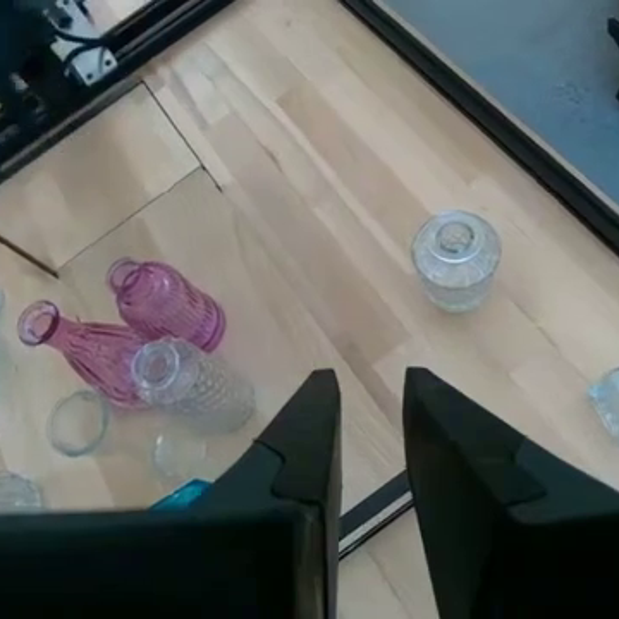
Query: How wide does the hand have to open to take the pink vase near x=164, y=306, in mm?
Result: 59mm
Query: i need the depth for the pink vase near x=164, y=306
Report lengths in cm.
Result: 44.4cm
